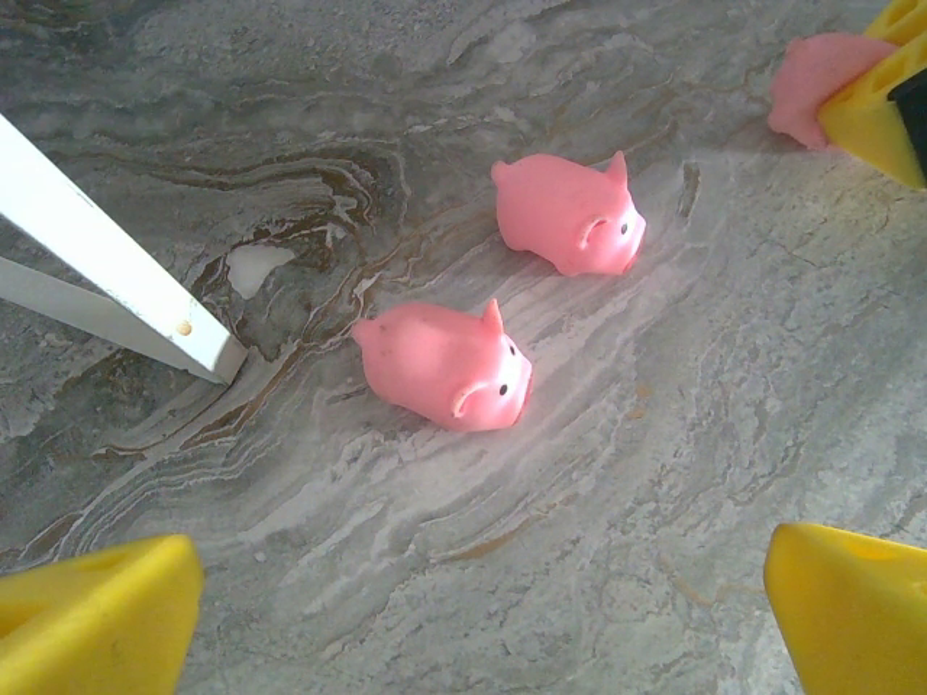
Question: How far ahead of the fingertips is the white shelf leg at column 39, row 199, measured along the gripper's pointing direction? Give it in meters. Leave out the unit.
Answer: 0.027

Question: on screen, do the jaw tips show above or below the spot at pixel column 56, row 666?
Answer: above

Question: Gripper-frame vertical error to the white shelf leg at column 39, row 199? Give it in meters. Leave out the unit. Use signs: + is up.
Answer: 0.054

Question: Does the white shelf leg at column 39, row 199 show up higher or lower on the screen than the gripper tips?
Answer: higher

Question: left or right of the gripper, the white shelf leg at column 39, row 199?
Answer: left

